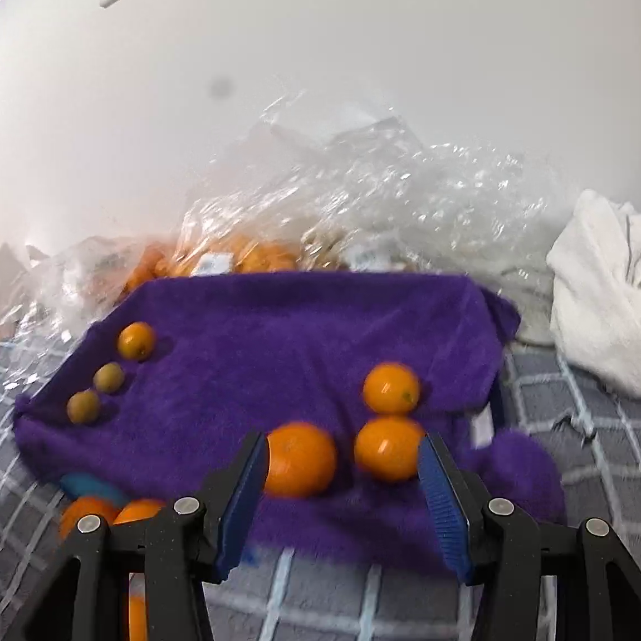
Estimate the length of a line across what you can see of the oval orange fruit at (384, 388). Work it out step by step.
Physical size ≈ 3.3 cm
Opposite edges: (362, 388), (420, 388)
Size in the image = 420 − 362 = 58 px
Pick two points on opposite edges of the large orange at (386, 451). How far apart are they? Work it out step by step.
Physical size ≈ 3.2 cm
Opposite edges: (381, 479), (393, 416)
Size in the image = √((393 − 381)² + (479 − 416)²) = 64 px
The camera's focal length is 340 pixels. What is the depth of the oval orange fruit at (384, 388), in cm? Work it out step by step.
Distance from the camera = focal length × physical size / size in the image = 340 × 3.3 / 58 = 19.3 cm
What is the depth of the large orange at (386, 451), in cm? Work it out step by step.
Distance from the camera = focal length × physical size / size in the image = 340 × 3.2 / 64 = 17.0 cm
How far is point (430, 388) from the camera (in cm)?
20.7
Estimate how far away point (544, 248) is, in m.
0.315
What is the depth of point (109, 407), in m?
0.223
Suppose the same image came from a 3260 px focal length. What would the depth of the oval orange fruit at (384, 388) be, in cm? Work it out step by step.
Distance from the camera = focal length × physical size / size in the image = 3260 × 3.3 / 58 = 185.5 cm
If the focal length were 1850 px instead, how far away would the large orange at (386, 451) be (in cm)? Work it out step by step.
Distance from the camera = focal length × physical size / size in the image = 1850 × 3.2 / 64 = 92.5 cm
